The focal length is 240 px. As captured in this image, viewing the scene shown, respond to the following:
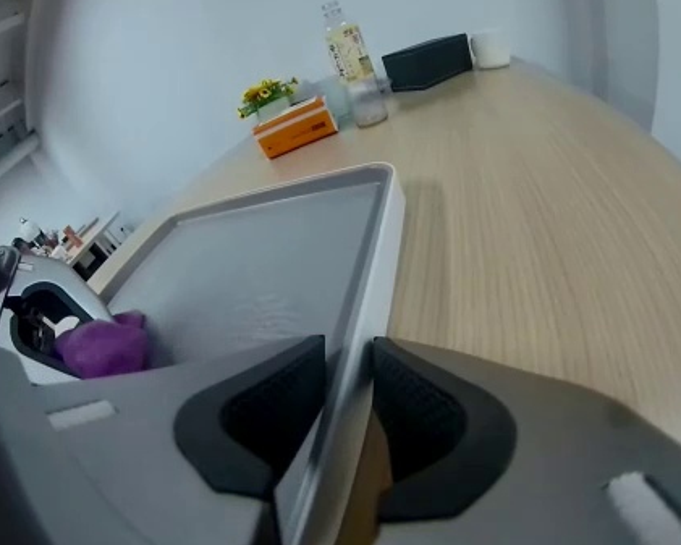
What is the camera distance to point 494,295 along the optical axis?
0.121 m

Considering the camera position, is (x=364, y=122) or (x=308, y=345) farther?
(x=364, y=122)

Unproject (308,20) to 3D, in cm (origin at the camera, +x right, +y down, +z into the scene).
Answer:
(-12.0, -80.0, 52.7)

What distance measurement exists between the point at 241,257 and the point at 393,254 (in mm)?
128

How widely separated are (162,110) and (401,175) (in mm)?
1467

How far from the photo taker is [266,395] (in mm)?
78

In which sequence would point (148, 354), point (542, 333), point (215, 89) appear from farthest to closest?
point (215, 89) > point (148, 354) > point (542, 333)

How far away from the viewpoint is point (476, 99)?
30.0 centimetres

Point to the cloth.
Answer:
(104,343)

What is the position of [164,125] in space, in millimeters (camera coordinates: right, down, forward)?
(-1013, -771, 1044)

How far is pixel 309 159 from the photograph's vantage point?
375 mm

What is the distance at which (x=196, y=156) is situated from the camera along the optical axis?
3.791ft

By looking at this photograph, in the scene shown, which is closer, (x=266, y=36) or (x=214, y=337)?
(x=214, y=337)

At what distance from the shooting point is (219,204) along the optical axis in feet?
0.983

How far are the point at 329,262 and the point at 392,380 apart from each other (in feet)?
0.284

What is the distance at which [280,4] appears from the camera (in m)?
0.494

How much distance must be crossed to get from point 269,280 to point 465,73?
26.11 inches

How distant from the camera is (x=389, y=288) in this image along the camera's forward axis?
0.143 m
